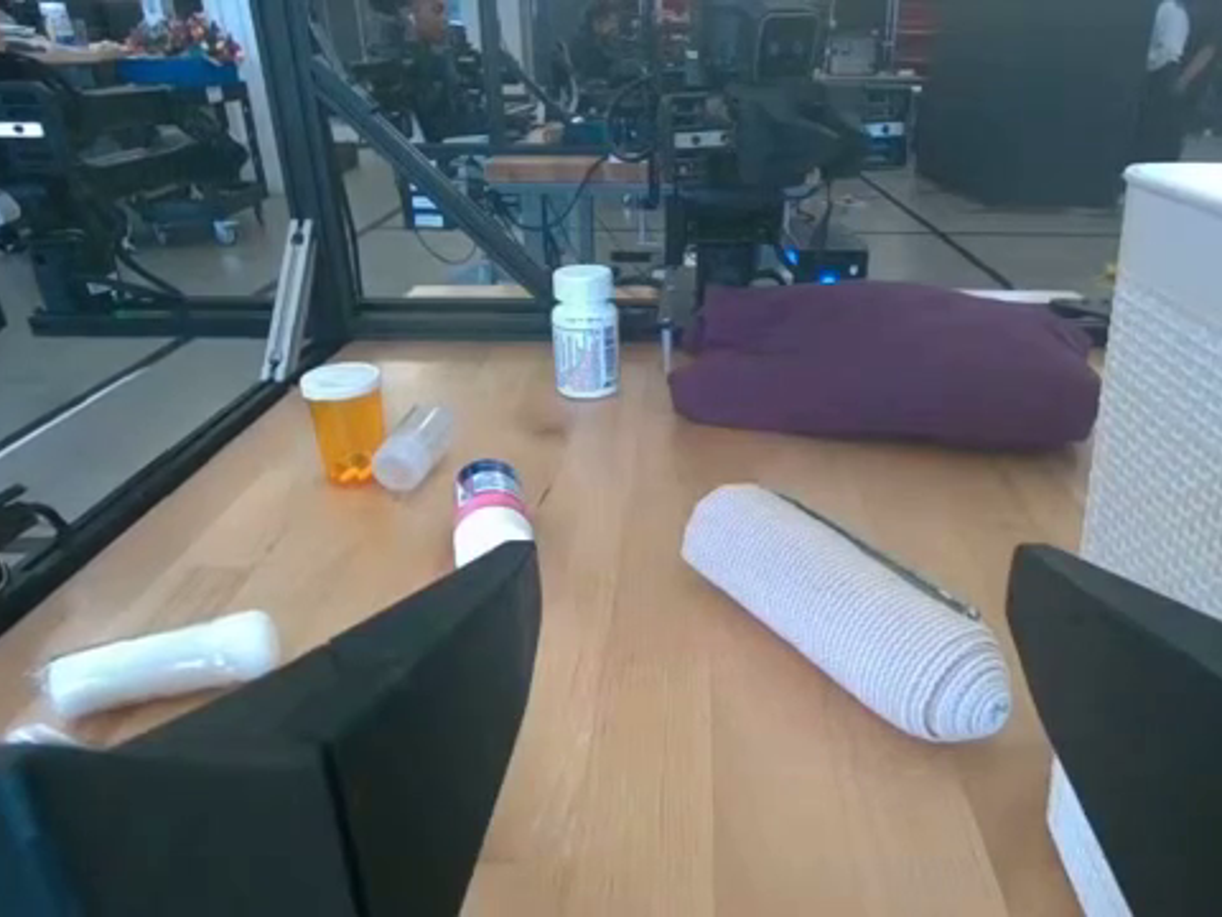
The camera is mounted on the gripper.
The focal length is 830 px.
Taking the purple folded cloth seen at (887, 357) as the starting point, is the beige roll seen at (851, 612) up or down in the frame?
Down.
Considering only width, is the beige roll seen at (851, 612) narrow enough to pass between fingers opened to 3 centimeters? (yes/no)
No.
Thinking about the purple folded cloth seen at (887, 357), would the beige roll seen at (851, 612) need to go farther away from the camera or closer to the camera to end up in the same spot?
Farther.
